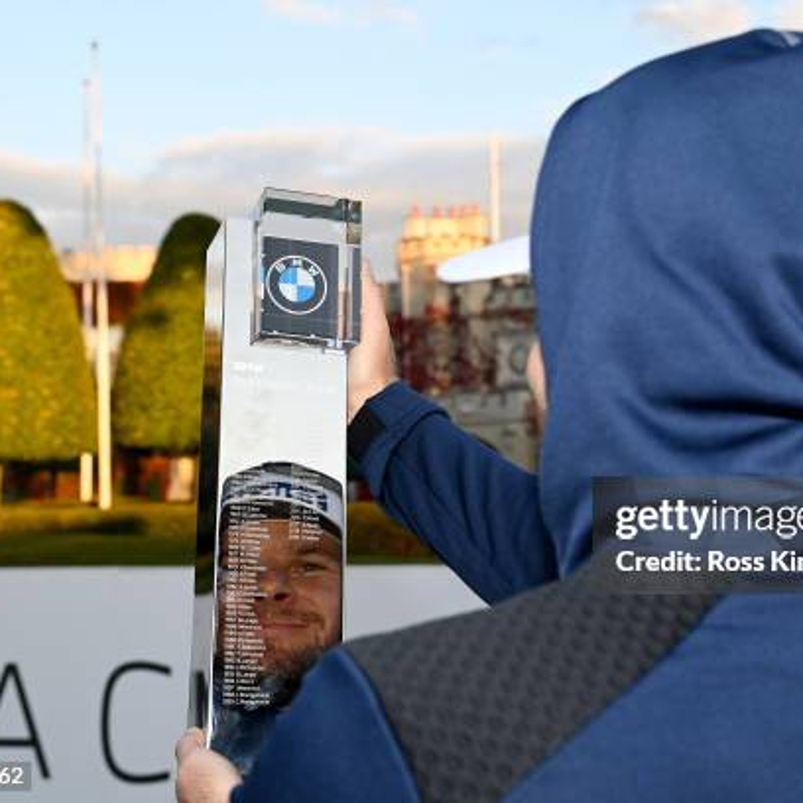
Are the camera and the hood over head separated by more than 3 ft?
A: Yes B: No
A
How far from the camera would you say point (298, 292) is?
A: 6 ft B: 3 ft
A
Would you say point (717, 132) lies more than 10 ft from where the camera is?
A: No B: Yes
A
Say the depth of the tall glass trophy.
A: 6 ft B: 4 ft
A
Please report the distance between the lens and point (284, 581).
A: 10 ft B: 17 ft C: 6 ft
C
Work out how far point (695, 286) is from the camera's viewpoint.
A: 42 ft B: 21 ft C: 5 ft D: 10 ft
C
